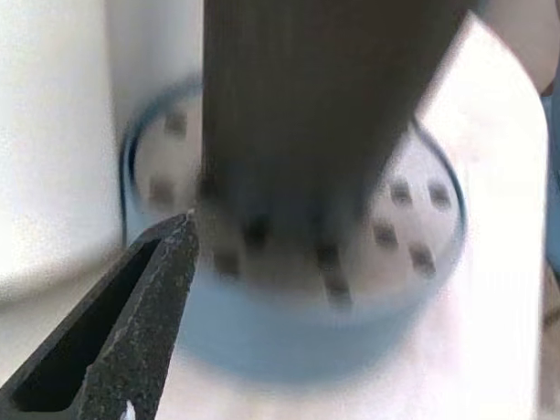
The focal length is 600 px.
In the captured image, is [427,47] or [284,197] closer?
[427,47]

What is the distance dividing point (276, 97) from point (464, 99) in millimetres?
257

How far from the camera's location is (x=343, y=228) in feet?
0.637

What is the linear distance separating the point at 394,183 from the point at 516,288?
0.313 ft

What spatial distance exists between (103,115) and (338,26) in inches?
3.58

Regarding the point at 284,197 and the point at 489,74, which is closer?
the point at 284,197

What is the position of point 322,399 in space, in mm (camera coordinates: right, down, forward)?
(16, 69, 214)

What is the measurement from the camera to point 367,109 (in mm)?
153

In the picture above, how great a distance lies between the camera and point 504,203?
31.4cm

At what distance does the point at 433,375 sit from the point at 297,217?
0.094 m

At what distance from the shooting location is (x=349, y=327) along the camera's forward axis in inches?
7.51

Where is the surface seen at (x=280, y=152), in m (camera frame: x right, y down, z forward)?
(0.001, -0.016, 0.167)

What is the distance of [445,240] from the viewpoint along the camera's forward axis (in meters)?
0.205

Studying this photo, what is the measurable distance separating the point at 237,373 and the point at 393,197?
0.085m

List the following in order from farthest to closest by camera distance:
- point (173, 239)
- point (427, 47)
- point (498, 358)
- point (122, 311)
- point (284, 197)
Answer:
point (498, 358) > point (284, 197) > point (427, 47) > point (173, 239) > point (122, 311)

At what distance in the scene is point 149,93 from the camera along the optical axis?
222 millimetres

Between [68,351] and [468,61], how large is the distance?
1.229 feet

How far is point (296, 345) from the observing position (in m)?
0.196

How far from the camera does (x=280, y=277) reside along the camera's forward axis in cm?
18.6

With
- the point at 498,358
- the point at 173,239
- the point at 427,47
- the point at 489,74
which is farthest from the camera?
the point at 489,74

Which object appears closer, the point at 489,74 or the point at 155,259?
the point at 155,259

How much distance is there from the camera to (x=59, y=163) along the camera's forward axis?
193 millimetres

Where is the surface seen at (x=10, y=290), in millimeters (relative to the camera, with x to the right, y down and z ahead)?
(-90, 28, 216)
